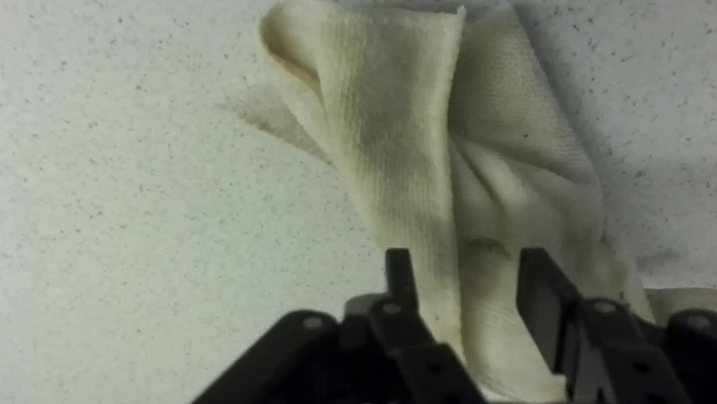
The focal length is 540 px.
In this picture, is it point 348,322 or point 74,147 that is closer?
point 348,322

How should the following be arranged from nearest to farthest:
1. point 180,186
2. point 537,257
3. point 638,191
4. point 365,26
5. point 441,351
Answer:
point 441,351 → point 537,257 → point 365,26 → point 638,191 → point 180,186

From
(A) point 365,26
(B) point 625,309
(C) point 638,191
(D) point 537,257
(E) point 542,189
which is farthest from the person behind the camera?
(C) point 638,191

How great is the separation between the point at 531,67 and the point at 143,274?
0.814 feet

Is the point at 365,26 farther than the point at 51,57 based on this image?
No

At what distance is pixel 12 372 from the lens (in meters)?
0.392

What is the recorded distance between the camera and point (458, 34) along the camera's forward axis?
210 mm

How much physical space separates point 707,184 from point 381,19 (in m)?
0.183

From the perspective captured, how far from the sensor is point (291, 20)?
20.9 cm

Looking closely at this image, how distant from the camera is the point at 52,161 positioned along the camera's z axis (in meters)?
0.285

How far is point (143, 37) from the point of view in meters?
0.244

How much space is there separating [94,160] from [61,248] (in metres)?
0.072

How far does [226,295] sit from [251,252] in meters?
0.040

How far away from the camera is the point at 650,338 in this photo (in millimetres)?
122

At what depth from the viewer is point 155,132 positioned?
271 mm

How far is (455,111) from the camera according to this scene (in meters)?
0.232

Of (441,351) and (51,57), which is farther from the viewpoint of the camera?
(51,57)

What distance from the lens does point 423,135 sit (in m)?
0.218

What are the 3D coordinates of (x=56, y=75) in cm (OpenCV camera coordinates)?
(-14.3, -6.0, 25.8)

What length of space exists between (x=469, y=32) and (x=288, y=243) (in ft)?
0.492

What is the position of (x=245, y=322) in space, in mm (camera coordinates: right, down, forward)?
(-72, 77, 343)

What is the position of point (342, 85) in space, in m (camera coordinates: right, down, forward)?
(-0.006, -0.044, 0.206)

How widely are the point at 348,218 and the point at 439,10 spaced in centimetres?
11.6
